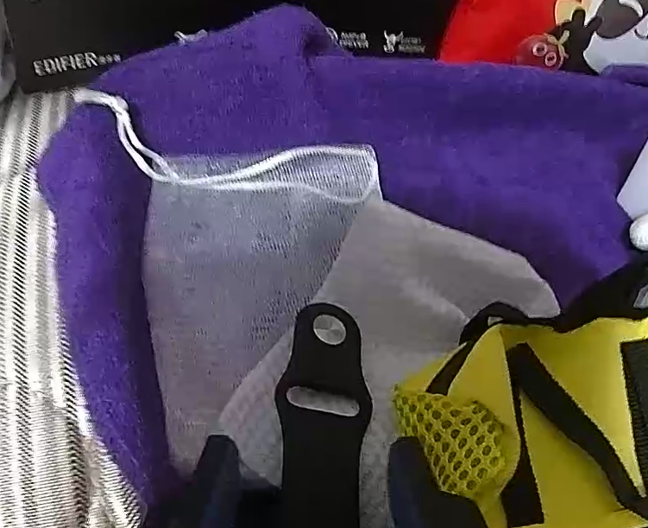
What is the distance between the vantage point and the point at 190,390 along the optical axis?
4.91 inches

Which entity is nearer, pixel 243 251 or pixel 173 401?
pixel 173 401

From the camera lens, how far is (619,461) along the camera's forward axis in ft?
0.412

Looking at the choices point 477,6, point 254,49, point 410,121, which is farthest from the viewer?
point 477,6

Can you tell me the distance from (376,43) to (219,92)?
0.357ft

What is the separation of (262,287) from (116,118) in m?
0.075

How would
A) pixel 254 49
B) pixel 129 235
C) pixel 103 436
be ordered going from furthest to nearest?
1. pixel 254 49
2. pixel 129 235
3. pixel 103 436

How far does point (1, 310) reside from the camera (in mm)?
155

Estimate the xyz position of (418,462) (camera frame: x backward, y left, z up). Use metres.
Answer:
(-0.105, -0.020, -0.042)

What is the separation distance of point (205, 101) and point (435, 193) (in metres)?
0.094

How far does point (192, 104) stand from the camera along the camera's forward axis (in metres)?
0.172

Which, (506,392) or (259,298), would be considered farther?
(259,298)

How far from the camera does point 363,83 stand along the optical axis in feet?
0.643

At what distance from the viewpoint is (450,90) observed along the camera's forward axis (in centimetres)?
21.0

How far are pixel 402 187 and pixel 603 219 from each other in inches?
4.00

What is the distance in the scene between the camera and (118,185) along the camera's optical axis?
0.150m

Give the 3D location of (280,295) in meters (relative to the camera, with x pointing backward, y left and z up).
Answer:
(-0.157, 0.013, -0.009)

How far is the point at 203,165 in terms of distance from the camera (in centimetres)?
16.6

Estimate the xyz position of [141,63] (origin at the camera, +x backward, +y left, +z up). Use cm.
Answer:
(-17.5, 6.5, 7.4)

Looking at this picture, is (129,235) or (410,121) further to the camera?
(410,121)

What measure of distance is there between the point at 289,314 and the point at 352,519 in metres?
0.062

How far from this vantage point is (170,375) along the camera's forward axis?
12.4cm
